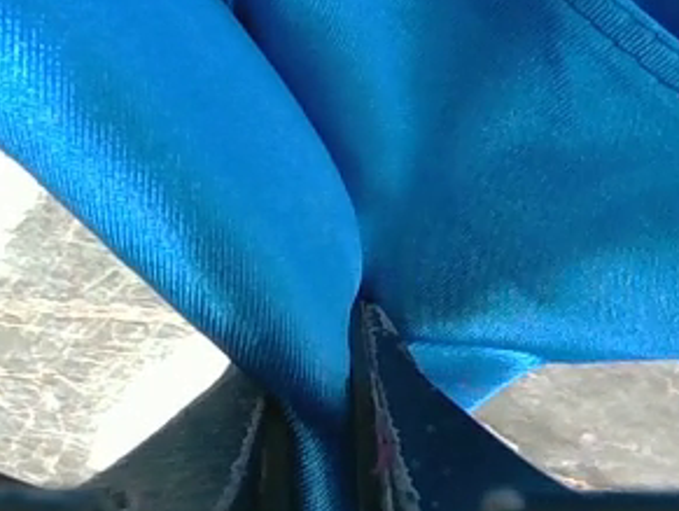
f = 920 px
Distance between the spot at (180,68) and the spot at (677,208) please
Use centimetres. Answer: 7.7 centimetres
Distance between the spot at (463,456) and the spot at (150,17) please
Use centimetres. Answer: 5.7 centimetres
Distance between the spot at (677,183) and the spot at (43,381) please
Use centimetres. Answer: 11.7 centimetres
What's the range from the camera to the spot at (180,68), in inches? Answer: 4.0 inches
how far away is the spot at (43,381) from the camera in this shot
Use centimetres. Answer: 17.2 centimetres
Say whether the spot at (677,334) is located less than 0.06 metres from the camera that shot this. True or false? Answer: False
